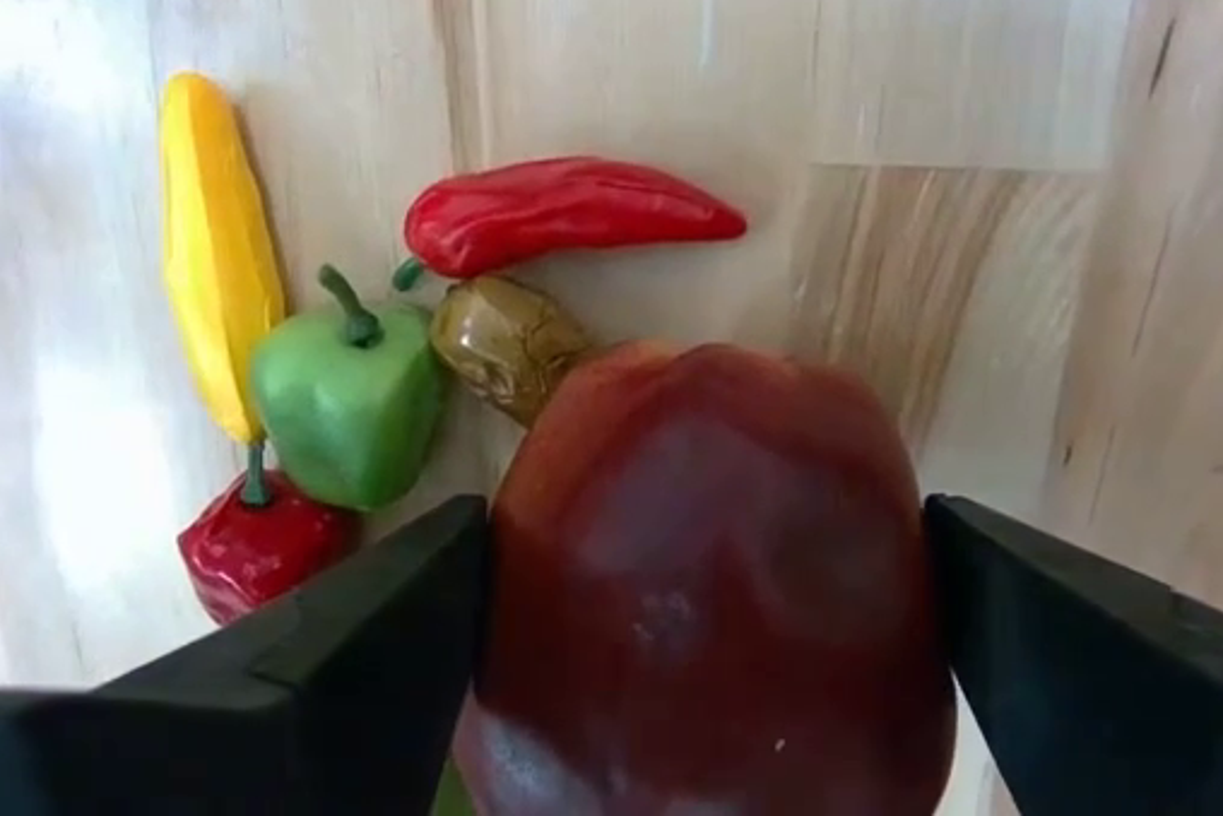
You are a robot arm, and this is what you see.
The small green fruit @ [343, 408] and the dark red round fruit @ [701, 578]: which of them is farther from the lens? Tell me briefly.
Probably the small green fruit.
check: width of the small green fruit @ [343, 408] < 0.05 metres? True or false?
true
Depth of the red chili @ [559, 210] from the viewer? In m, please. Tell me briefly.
Somewhere near 0.119 metres.
